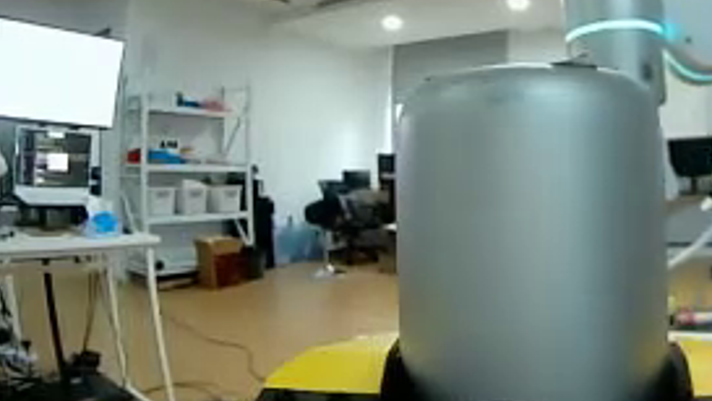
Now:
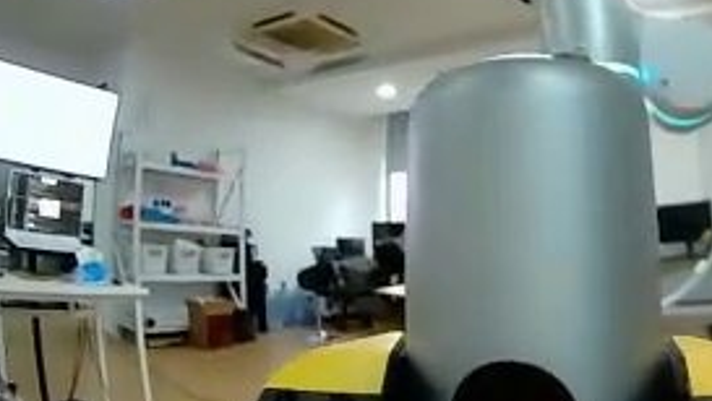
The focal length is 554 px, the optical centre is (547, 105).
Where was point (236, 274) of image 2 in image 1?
[243, 211]
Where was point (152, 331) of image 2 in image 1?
[162, 274]
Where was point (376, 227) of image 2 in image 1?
[382, 160]
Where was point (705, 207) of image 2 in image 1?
[709, 143]
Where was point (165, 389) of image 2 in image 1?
[177, 333]
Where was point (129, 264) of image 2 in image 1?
[137, 208]
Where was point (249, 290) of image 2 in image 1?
[256, 227]
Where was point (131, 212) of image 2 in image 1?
[138, 155]
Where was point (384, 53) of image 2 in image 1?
out of view
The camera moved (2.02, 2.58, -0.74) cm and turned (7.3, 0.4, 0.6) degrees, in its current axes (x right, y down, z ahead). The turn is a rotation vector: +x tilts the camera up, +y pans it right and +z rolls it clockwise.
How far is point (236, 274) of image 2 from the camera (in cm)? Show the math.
Same point in image 1: (243, 211)
Lens distortion: too large to triangulate
Depth ≈ 416.3 cm
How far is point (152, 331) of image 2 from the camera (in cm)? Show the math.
Same point in image 1: (162, 274)
Lens distortion: too large to triangulate
Depth ≈ 321.4 cm
